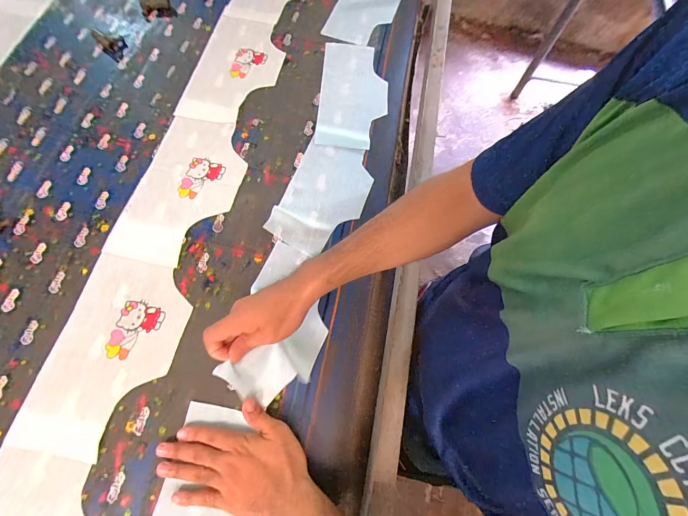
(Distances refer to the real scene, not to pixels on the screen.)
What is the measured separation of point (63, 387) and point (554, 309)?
23.58 inches

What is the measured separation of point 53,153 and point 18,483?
0.54 meters

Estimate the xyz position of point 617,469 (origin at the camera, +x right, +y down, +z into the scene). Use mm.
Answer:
(136, 105, 156)

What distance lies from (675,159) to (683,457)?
0.477 feet

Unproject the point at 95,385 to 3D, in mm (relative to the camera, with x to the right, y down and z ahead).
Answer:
(-350, 180, 442)

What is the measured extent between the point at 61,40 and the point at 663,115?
1.04 metres

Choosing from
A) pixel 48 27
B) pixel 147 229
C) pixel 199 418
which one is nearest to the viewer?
pixel 199 418

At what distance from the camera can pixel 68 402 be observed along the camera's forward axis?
0.43 meters

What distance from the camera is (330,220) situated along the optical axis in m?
0.55

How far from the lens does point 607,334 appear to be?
177 mm

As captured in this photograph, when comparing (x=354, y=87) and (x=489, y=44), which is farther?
(x=489, y=44)

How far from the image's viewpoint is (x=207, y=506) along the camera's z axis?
389 mm

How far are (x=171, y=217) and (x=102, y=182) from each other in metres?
0.15

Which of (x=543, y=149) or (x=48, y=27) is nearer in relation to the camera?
(x=543, y=149)

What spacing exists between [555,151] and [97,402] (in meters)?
0.65

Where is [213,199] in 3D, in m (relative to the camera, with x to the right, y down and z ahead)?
(-0.231, -0.104, 0.555)

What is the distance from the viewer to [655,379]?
15.1 centimetres

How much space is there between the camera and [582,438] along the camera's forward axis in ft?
0.57

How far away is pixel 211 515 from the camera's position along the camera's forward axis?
395mm

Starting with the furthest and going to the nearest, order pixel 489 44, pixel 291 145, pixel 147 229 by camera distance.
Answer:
pixel 489 44
pixel 291 145
pixel 147 229

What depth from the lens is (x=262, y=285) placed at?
0.50m

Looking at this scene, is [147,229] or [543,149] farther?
[147,229]

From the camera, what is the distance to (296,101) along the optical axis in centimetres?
65.6
